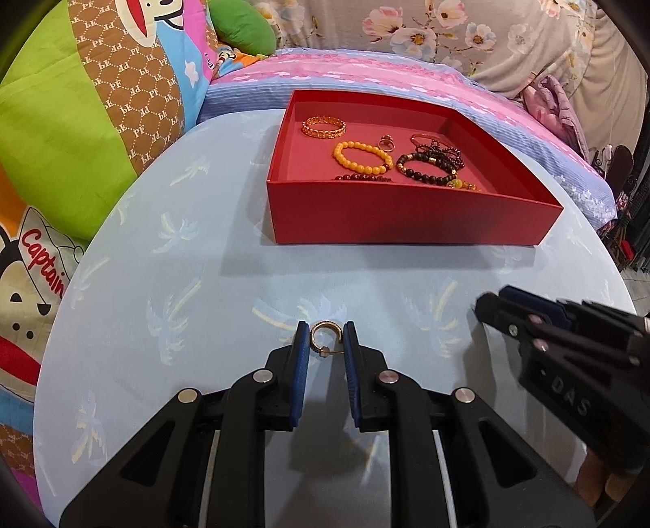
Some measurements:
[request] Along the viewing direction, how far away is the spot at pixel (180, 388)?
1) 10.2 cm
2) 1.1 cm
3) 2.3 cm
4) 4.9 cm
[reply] 1
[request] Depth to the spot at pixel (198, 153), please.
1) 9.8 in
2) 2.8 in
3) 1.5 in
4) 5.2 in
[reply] 1
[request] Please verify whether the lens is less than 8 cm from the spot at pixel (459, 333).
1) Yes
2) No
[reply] 2
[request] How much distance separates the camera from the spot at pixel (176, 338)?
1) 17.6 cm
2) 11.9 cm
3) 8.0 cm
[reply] 2
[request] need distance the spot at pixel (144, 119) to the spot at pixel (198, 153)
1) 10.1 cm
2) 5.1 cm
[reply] 1
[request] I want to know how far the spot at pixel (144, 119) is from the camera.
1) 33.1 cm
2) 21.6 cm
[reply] 2
